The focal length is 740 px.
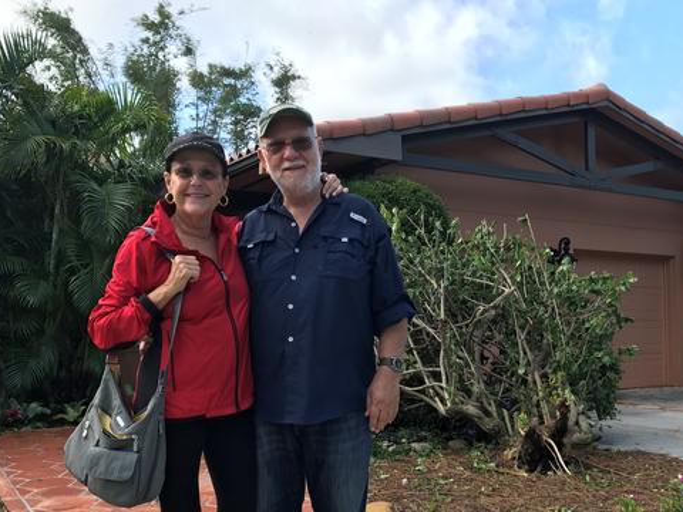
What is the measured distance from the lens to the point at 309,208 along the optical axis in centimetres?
246

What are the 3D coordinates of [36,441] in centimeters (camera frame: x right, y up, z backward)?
(-255, -155, -626)

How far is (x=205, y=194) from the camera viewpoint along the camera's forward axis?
2.42 metres

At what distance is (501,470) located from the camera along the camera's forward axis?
4.71 meters

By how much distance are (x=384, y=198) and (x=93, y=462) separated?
5.31 metres

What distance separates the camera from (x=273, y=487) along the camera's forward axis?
2.35 meters

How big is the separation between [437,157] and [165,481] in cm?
684

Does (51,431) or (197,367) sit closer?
(197,367)

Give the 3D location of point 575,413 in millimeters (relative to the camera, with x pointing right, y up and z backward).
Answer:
(1513, -1016, -4738)

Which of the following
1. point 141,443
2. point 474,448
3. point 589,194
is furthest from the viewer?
point 589,194

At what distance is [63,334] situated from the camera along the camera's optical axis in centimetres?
739

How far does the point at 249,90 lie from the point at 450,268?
2084cm

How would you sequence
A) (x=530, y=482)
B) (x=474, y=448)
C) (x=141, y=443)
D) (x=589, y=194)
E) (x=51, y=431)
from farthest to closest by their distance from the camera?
(x=589, y=194) → (x=51, y=431) → (x=474, y=448) → (x=530, y=482) → (x=141, y=443)

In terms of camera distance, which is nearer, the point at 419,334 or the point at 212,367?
the point at 212,367

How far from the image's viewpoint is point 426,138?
8.41 m

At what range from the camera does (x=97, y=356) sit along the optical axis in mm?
7179

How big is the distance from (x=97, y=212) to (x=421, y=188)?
318 cm

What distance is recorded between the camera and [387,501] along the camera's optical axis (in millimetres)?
4049

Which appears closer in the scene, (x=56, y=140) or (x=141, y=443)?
(x=141, y=443)

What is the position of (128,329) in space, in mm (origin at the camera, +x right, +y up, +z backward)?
(-636, -219, -2231)

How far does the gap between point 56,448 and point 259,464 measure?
4.17 meters

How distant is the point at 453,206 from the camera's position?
30.0ft

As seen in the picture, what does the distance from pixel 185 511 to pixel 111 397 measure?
459 mm
